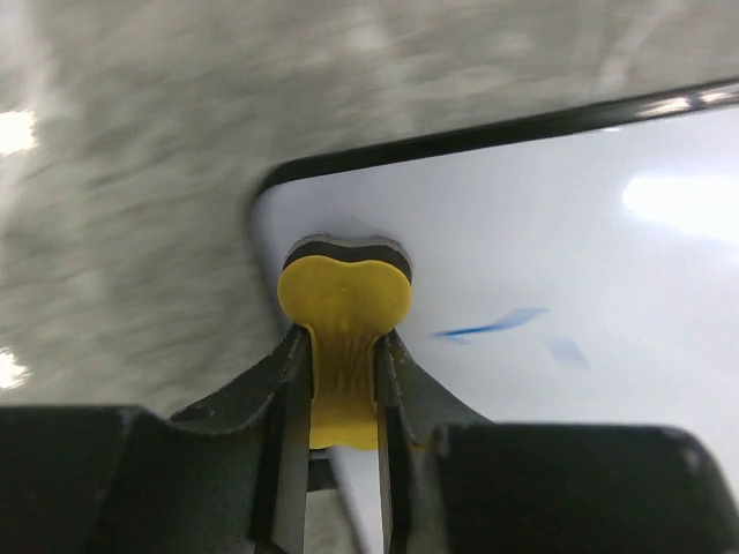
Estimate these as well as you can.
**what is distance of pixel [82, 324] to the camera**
149 mm.

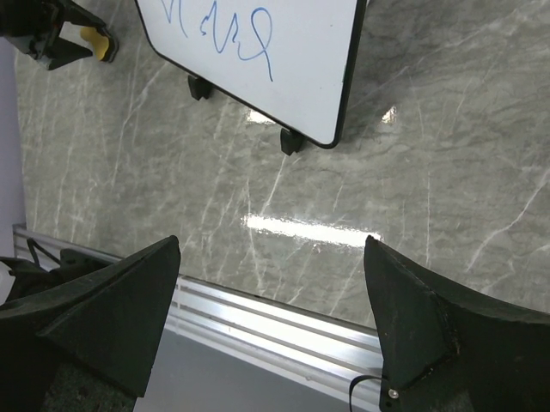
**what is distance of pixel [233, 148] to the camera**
424 mm.

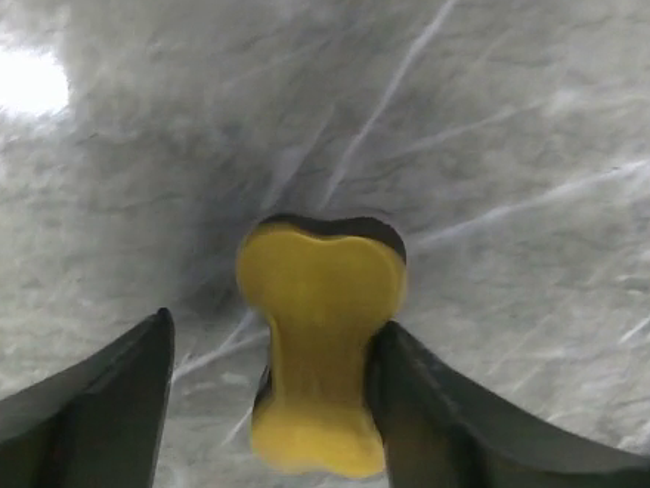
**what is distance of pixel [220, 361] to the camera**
176 mm.

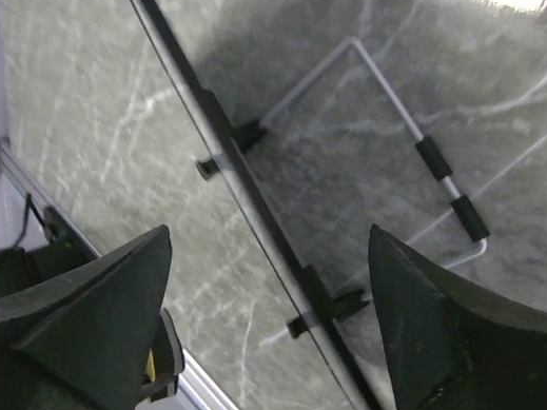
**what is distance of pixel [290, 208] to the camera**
330 mm.

